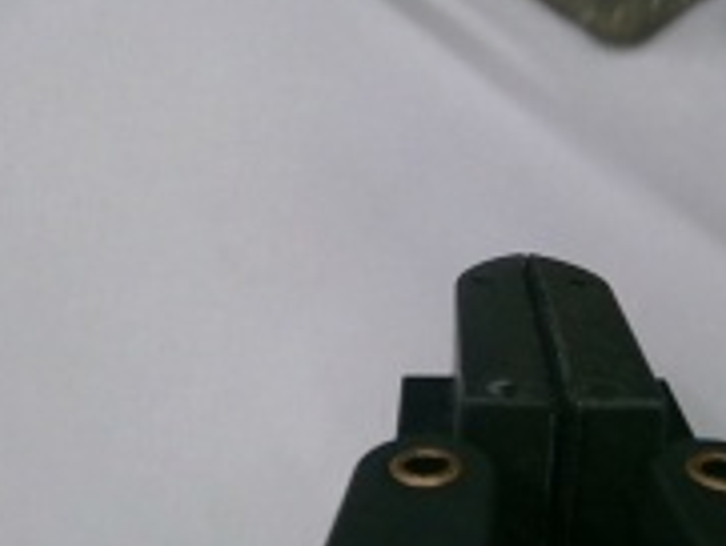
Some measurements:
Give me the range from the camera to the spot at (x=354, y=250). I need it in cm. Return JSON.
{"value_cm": 20.8}
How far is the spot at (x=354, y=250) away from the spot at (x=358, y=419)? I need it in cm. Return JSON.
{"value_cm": 4.3}
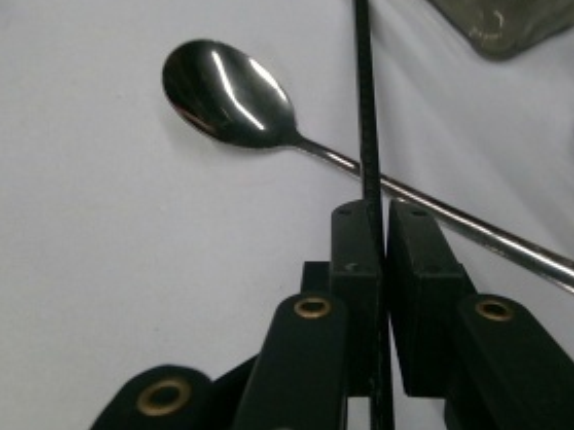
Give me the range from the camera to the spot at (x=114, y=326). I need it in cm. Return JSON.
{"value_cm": 14.3}
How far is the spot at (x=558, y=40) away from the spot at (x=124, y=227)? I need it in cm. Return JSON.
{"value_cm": 17.9}
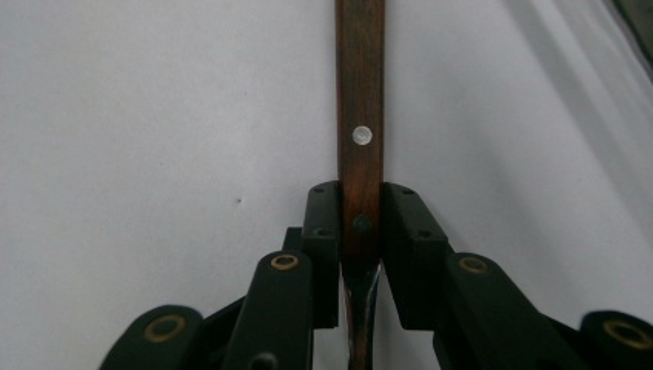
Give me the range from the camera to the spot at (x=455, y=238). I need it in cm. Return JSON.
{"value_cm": 11.0}
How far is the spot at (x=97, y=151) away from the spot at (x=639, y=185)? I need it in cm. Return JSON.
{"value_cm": 18.2}
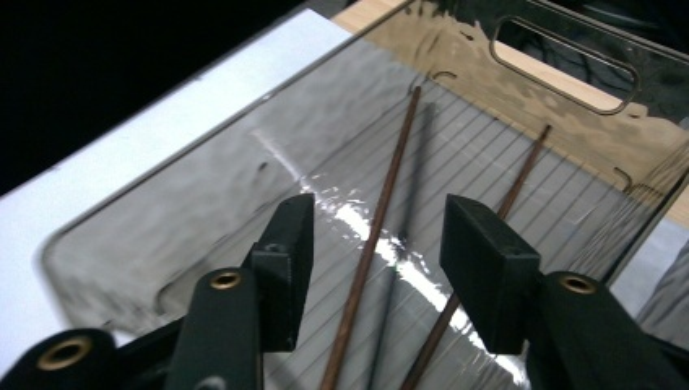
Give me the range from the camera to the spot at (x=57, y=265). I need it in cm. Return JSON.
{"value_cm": 13.5}
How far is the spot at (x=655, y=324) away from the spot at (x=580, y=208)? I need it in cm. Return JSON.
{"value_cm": 7.0}
